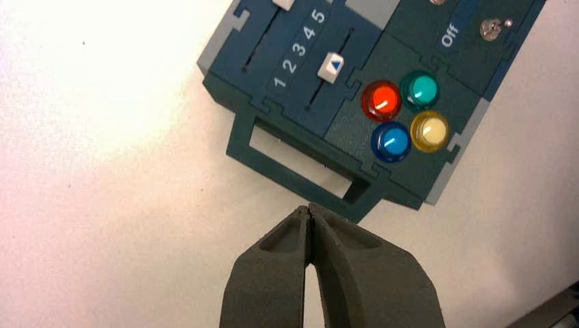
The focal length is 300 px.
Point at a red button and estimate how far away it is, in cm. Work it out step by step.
Position in the image: (380, 96)
Edge pixels: (377, 81), (384, 121)
Size in pixels = √((384 − 377)² + (121 − 81)²) = 41 px
True size ≈ 3.1 cm
Distance = focal length × true size ÷ size in pixels = 300 × 3.1 ÷ 41 = 22.7 cm
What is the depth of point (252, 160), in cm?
22.7
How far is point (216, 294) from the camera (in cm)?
31.1
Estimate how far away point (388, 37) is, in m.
0.235
